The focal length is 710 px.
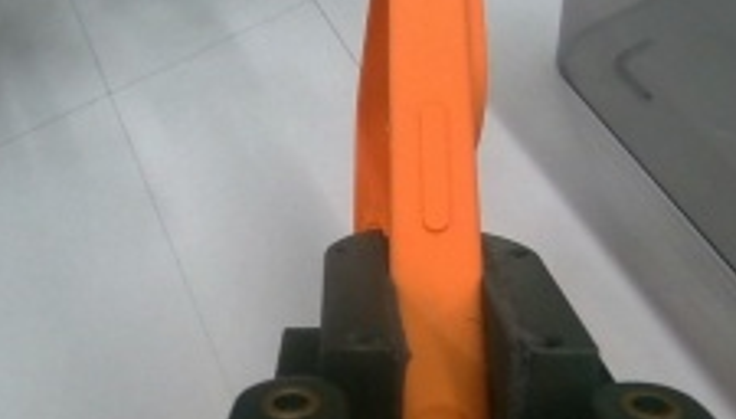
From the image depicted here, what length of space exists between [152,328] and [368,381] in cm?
18.0

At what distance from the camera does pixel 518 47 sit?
0.274 m

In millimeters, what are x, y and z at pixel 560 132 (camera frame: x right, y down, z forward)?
(67, -26, 251)

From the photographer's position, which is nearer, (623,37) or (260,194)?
(623,37)

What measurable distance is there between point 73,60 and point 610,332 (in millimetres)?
239

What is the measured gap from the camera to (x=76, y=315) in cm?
24.1

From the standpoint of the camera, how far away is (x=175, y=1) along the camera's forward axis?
31.4 centimetres

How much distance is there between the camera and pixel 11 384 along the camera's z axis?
23.1cm

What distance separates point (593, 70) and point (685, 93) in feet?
0.149

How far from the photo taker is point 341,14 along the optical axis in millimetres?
296

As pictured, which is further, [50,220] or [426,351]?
[50,220]

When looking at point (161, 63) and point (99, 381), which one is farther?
point (161, 63)

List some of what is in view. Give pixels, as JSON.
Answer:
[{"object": "orange phone case", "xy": [413, 126]}]

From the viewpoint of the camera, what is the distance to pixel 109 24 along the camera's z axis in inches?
12.27

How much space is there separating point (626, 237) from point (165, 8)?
21.3 centimetres

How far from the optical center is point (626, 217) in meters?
0.231

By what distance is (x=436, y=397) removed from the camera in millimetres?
78

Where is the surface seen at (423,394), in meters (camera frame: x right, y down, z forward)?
(0.006, 0.021, 0.079)
